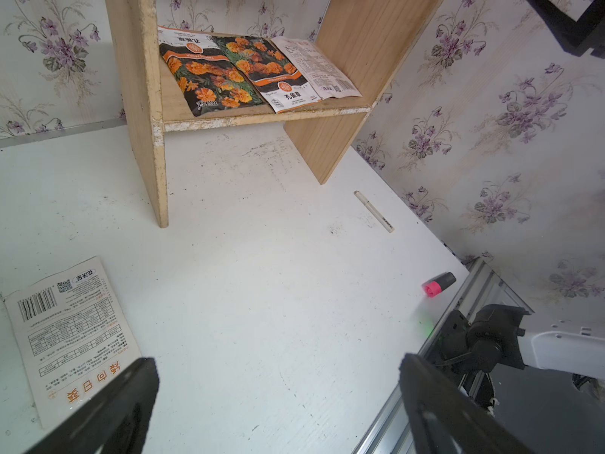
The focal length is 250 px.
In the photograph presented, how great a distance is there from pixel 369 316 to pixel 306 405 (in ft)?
0.644

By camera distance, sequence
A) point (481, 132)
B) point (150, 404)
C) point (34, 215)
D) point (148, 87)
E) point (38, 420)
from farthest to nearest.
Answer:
1. point (481, 132)
2. point (34, 215)
3. point (38, 420)
4. point (148, 87)
5. point (150, 404)

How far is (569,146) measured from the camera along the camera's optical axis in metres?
0.580

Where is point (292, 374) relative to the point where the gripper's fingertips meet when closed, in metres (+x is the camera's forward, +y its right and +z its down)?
(0.310, -0.009, 0.169)

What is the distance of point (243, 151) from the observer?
60.8 centimetres

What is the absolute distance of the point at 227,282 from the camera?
17.09 inches

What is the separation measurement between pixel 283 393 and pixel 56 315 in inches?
13.18

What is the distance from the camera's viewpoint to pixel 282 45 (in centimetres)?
47.0

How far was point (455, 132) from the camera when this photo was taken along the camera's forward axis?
0.695 metres

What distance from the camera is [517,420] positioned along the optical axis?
0.529m

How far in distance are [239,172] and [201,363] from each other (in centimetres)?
36.7

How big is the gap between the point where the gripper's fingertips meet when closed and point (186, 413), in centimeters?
32.9

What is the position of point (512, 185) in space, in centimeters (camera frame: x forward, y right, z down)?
(66.0, 49.9, -9.4)

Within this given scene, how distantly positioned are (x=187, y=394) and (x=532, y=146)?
815mm

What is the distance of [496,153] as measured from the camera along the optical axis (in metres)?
0.658

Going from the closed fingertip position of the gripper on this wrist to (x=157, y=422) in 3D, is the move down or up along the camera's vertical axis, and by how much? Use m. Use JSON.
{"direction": "down", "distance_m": 0.184}

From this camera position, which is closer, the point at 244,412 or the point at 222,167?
the point at 244,412

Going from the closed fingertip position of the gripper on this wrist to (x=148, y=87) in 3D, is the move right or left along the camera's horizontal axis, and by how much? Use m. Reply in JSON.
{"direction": "left", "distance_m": 0.146}

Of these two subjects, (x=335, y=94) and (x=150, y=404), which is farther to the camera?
(x=335, y=94)

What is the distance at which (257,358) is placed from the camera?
1.298 ft

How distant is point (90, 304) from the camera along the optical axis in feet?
1.106

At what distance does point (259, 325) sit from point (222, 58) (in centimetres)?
40.1

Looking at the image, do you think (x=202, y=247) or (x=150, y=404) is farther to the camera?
(x=202, y=247)

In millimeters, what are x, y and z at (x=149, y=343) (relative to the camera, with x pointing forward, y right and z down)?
(346, -219, 155)

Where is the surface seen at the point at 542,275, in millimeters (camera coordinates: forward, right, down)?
(689, 586, 112)

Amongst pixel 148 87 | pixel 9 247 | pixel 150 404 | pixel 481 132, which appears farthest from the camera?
pixel 481 132

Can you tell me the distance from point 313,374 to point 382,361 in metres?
0.142
